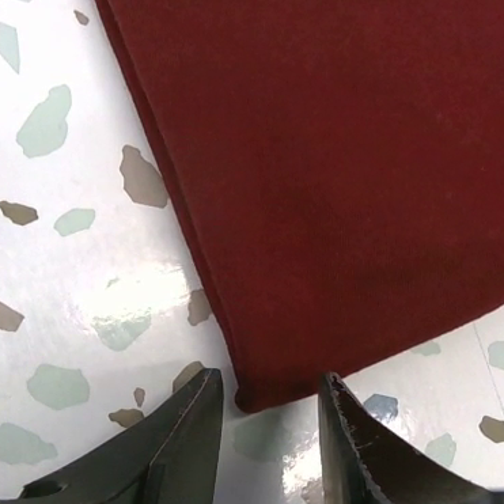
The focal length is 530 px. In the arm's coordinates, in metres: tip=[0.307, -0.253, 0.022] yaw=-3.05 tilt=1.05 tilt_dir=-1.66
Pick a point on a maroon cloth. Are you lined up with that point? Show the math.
Maroon cloth: pixel (396, 147)
Spot straight below the gripper: (259, 383)
Gap right in the picture ≈ 0.046 m
Gap up in the picture ≈ 0.080 m
Picture right, in the arm's axes = (cos(yaw), sin(yaw)) = (cos(-3.05), sin(-3.05)) = (-0.996, -0.091)
Picture up, in the arm's axes = (-sin(yaw), cos(yaw)) = (0.091, -0.996)
Move = gap right × picture right + gap up × picture up = 0.046 × (-0.996, -0.091) + 0.080 × (0.091, -0.996) = (-0.039, -0.084) m
New position = tip + move = (0.307, -0.253) + (-0.039, -0.084) = (0.268, -0.337) m
Length of the move = √((-0.039)² + (-0.084)²) = 0.093 m
Lined up (within 0.02 m)? 0.093 ≥ 0.02, so no
